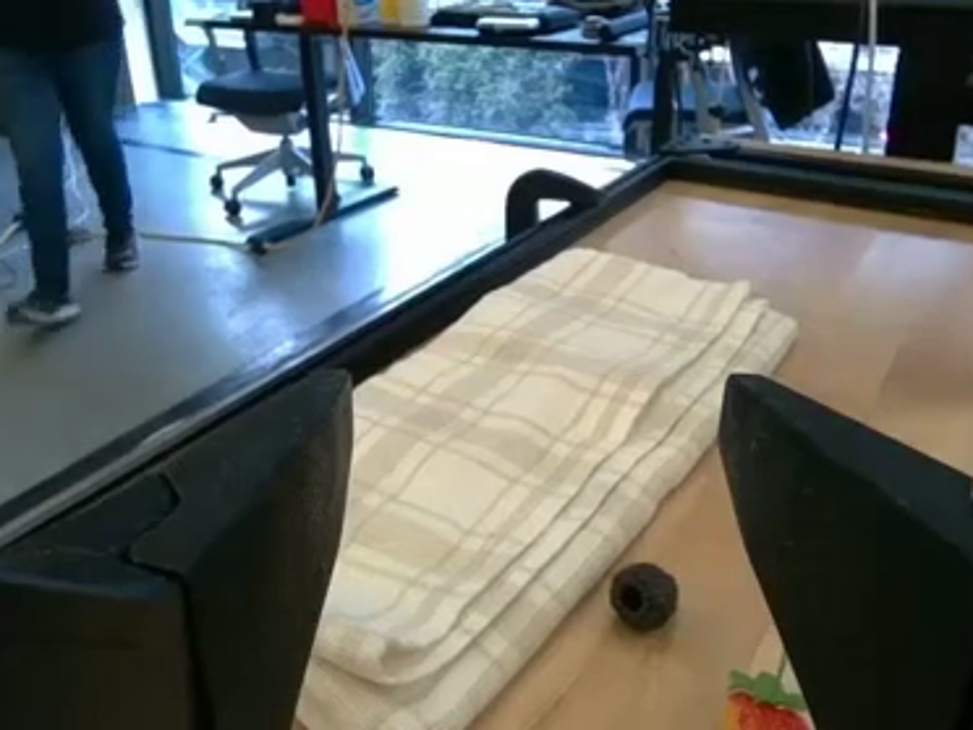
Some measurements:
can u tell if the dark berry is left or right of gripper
right

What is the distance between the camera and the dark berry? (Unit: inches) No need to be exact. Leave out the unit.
12

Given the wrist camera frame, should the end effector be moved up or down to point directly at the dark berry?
down

